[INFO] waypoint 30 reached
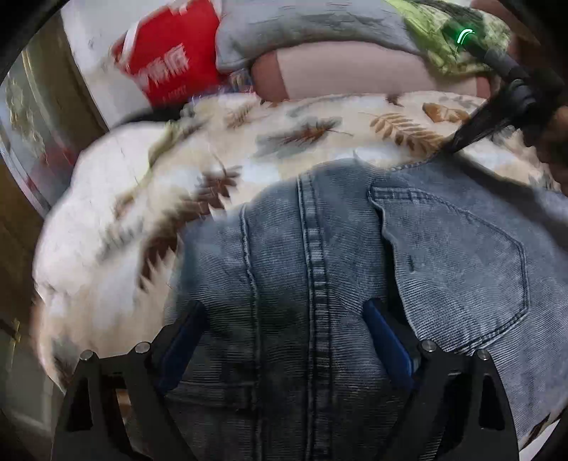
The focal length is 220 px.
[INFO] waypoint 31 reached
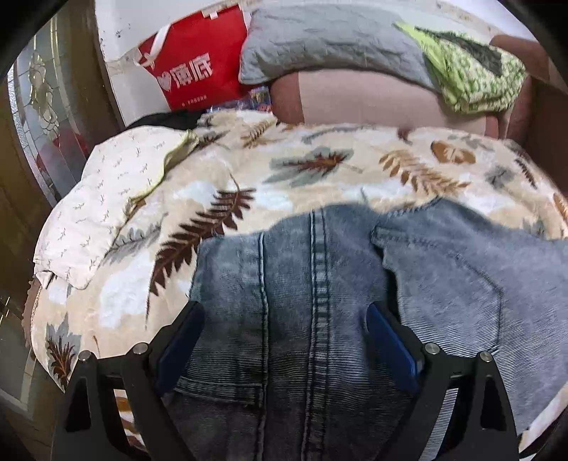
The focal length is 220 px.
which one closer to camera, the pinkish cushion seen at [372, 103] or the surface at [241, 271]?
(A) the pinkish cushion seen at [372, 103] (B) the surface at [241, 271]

(B)

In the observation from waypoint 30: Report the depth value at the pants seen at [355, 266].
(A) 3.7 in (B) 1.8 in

(A)

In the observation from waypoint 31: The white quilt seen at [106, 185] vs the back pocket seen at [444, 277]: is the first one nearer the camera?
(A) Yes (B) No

(B)

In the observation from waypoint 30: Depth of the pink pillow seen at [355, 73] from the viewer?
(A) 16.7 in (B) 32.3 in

(A)

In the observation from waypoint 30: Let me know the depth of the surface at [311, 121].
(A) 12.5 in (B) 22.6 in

(A)

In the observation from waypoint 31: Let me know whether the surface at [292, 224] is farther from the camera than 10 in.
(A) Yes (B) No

(B)

